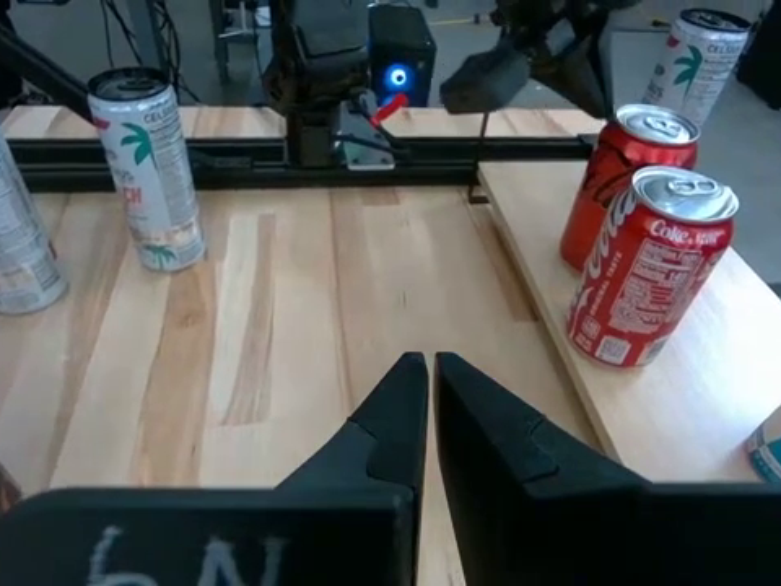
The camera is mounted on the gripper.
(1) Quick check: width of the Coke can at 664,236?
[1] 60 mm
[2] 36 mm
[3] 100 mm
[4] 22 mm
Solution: [1] 60 mm
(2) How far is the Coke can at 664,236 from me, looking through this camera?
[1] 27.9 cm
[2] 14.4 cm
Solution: [1] 27.9 cm
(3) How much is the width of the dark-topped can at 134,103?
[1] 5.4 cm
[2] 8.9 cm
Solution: [1] 5.4 cm
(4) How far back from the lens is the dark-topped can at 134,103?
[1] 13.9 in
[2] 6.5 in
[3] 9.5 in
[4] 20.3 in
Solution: [1] 13.9 in
